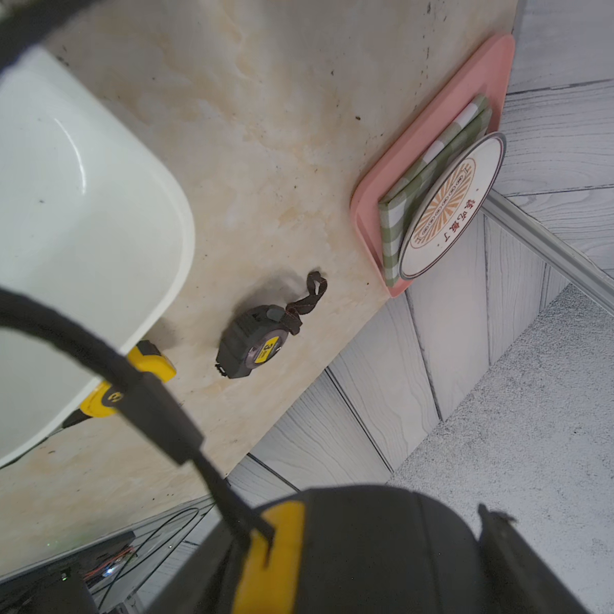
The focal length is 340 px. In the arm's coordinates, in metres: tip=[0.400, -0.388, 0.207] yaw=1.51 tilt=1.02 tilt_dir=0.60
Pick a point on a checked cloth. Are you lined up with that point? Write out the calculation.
Checked cloth: at (391, 239)
Going straight down, the gripper lands at: (39, 148)
Gap right in the image ≈ 0.198 m
Gap up in the image ≈ -0.224 m
Image right, in the arm's axes = (cos(yaw), sin(yaw)) = (cos(1.51), sin(1.51)) = (0.061, 0.998)
Image up, in the arm's axes = (-sin(yaw), cos(yaw)) = (-0.998, 0.061)
Move = gap right × image right + gap up × image up = 0.198 × (0.061, 0.998) + (-0.224) × (-0.998, 0.061) = (0.236, 0.184) m
New position = tip + move = (0.400, -0.388) + (0.236, 0.184) = (0.636, -0.204) m
Length of the move = √(0.236² + 0.184²) = 0.299 m
Lined up (within 0.02 m)? 0.299 ≥ 0.02, so no
